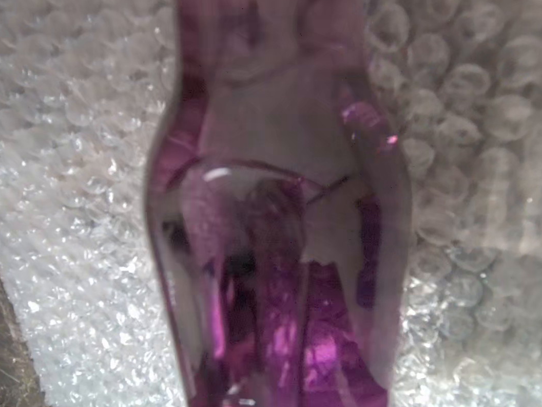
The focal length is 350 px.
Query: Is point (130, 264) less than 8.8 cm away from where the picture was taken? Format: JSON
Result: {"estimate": false}
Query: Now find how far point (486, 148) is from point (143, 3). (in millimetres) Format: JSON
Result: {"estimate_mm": 96}
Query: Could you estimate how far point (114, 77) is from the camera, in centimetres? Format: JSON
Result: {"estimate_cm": 11.2}
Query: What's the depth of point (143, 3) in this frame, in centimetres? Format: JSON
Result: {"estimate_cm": 10.1}
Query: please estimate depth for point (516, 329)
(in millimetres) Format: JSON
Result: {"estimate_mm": 89}
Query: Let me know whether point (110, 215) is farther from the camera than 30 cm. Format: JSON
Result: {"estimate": false}
